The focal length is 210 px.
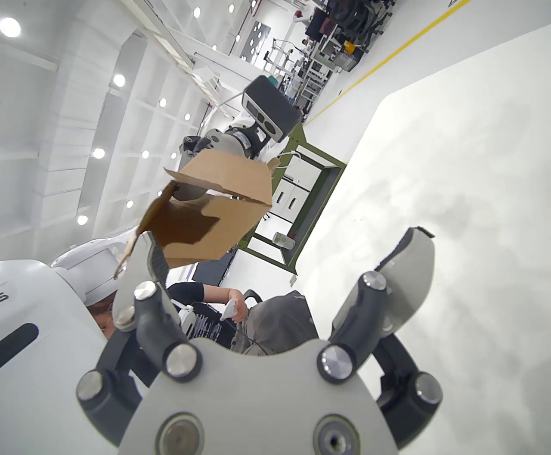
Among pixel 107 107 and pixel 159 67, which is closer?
pixel 107 107

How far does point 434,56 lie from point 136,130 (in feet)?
17.112

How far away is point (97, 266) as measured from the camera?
43.0 centimetres

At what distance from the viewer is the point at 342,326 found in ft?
0.226

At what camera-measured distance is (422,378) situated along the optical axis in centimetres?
6.2

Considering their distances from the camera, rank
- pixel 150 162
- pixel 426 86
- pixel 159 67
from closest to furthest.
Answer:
pixel 426 86
pixel 159 67
pixel 150 162

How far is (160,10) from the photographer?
137.64 inches

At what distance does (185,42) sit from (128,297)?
576.9 cm

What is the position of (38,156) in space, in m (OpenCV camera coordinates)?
(-3.495, -0.972, 2.955)

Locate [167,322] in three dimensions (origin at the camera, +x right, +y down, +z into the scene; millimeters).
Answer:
(-33, 35, 68)

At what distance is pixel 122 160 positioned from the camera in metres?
4.481

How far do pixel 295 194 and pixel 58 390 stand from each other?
5.876 feet

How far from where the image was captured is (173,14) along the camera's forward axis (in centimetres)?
376.8

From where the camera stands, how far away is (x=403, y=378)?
68mm

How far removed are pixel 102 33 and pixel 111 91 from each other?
907 mm

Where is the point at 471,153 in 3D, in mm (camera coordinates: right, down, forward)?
(280, -89, 255)

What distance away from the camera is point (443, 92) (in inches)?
13.57

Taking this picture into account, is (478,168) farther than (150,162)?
No

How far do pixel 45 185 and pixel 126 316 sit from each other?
189.38 inches

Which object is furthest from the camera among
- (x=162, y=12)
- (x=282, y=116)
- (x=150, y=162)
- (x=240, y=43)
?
(x=240, y=43)

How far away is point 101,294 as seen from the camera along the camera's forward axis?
0.433 meters

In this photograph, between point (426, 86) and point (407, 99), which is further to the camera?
point (407, 99)

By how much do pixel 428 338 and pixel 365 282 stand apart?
0.791ft
